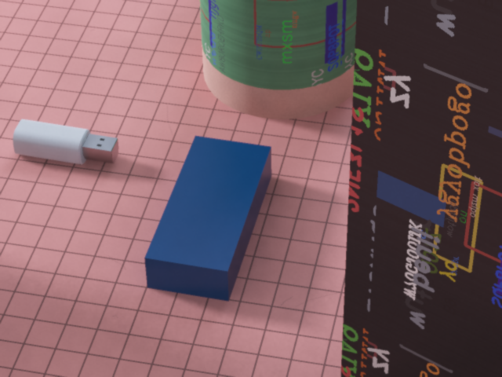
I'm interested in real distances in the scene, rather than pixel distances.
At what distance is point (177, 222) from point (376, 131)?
0.143 meters

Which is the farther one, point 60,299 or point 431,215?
point 60,299

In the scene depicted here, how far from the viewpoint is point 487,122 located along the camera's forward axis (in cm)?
34.5

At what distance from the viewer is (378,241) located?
39.6cm

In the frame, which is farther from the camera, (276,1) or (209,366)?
(276,1)

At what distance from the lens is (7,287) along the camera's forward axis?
0.497 metres

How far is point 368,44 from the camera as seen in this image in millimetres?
355

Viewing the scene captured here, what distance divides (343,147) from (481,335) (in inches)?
6.72

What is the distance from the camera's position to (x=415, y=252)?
1.276 feet

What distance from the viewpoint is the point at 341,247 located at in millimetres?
509

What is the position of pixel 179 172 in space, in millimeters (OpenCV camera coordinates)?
(-28, -6, 541)

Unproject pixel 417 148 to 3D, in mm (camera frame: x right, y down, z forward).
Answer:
(43, -10, 365)

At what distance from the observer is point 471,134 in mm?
351

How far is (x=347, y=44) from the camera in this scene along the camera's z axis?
1.813 ft

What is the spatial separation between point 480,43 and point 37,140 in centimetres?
24.9

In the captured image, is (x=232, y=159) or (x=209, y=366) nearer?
(x=209, y=366)

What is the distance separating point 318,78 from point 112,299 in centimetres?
12.7

